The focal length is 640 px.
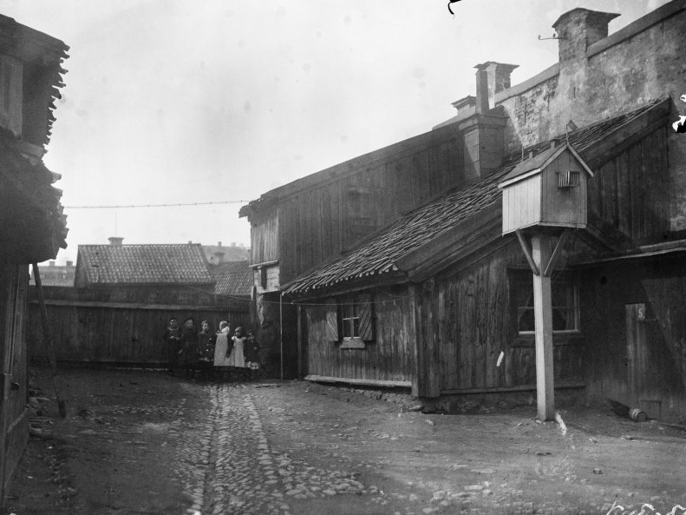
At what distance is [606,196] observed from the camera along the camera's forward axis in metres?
12.6

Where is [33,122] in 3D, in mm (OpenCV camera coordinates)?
(-4150, -1802, 8526)

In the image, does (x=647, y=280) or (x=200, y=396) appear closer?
(x=647, y=280)

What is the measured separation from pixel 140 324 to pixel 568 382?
12299 mm

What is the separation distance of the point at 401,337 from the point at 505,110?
29.4 ft

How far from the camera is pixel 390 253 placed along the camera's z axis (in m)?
13.5

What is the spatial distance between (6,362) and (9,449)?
2.64 ft

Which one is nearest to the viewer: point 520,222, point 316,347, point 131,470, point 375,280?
point 131,470

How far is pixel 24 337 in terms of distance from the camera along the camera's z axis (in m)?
8.16

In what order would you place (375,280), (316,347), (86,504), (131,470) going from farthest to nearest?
(316,347), (375,280), (131,470), (86,504)

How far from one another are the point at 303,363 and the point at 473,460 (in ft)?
32.5

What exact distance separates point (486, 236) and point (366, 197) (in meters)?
6.87

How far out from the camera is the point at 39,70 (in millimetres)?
8339

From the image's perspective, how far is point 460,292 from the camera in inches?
465

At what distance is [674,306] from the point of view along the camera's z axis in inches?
410

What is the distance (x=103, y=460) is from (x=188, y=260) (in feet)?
92.0

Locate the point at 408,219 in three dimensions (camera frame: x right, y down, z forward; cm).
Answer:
(178, -104, 1739)

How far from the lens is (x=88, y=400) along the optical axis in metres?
11.6

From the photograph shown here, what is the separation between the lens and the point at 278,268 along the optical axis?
18048mm

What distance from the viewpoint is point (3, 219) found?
522 centimetres

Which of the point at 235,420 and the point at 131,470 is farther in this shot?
the point at 235,420

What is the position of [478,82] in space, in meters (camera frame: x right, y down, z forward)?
(3.80, -4.90, 17.86)

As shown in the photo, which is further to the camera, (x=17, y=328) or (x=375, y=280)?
(x=375, y=280)
